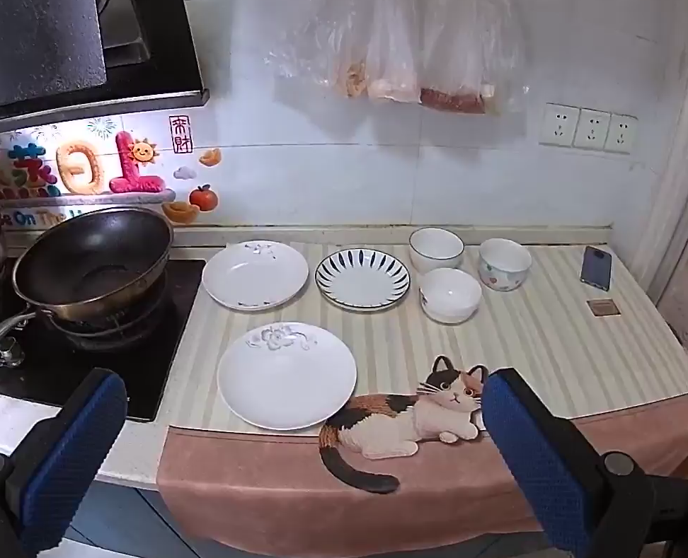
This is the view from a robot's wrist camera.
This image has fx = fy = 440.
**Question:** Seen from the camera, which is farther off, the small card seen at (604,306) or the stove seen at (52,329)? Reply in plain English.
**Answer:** The small card is the more distant one.

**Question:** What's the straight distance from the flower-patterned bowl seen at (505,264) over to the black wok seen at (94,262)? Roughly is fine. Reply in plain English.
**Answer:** They're about 84 centimeters apart.

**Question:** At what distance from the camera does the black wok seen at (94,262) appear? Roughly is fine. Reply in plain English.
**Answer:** 75 centimeters, roughly.

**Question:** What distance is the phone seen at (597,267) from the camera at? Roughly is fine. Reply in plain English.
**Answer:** 92 centimeters or so.

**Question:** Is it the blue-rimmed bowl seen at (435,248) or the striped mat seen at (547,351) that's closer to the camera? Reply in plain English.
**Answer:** Pretty sure it's the striped mat.

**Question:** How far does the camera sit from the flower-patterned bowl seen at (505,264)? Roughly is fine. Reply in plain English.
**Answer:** The depth is 88 centimeters.

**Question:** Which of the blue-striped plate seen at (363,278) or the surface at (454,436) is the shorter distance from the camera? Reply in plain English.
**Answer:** Looks like the surface at (454,436).

